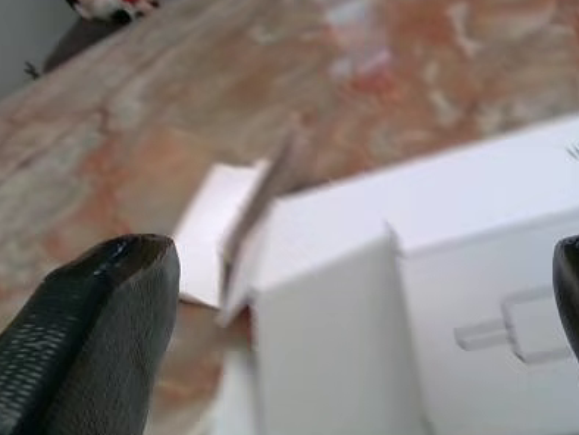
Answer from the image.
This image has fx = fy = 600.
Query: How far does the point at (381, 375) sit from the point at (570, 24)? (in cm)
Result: around 25.6 cm
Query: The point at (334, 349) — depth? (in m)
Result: around 0.172 m
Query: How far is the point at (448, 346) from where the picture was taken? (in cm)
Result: around 16.8 cm
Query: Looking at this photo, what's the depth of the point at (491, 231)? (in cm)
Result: around 17.8 cm
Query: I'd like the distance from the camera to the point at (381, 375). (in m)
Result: around 0.158 m
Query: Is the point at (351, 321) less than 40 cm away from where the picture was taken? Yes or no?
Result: yes
